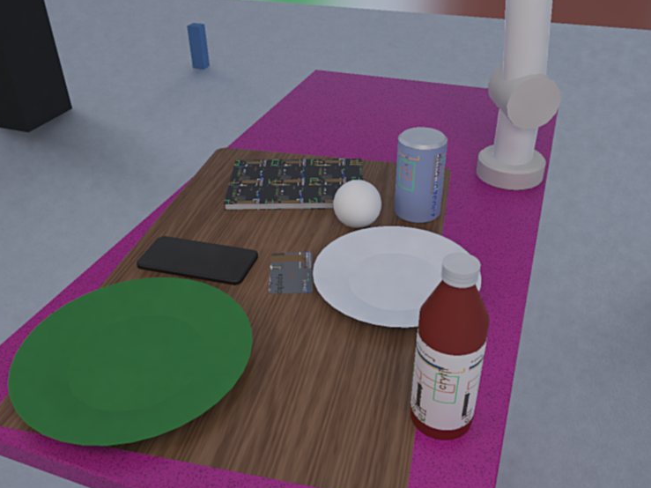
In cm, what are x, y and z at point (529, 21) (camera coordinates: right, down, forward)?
(27.4, -29.8, 83.0)

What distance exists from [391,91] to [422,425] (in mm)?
893

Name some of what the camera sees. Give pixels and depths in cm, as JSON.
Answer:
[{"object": "book", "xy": [289, 183], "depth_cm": 96.3}, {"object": "bottle", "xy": [449, 351], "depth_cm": 51.1}, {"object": "phone", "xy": [198, 260], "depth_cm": 80.3}, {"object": "can", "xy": [419, 174], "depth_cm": 83.4}]

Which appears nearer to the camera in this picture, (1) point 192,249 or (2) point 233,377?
(2) point 233,377

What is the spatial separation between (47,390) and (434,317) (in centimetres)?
39.3

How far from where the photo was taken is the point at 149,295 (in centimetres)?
73.8

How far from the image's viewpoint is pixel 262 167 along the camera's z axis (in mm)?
1009

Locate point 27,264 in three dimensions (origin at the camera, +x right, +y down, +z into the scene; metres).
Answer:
(-1.038, 0.072, 2.162)

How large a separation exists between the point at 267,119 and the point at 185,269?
0.50 metres

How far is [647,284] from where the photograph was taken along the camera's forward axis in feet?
6.61

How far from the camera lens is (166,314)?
0.72m

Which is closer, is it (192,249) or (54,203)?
(192,249)

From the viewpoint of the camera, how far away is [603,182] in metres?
2.58

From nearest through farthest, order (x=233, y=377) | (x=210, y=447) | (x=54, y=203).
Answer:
(x=210, y=447)
(x=233, y=377)
(x=54, y=203)

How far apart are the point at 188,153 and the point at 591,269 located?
1.79 metres

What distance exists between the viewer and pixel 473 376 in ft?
1.75

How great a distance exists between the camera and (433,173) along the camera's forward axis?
2.741 feet

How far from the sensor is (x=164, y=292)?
2.430ft
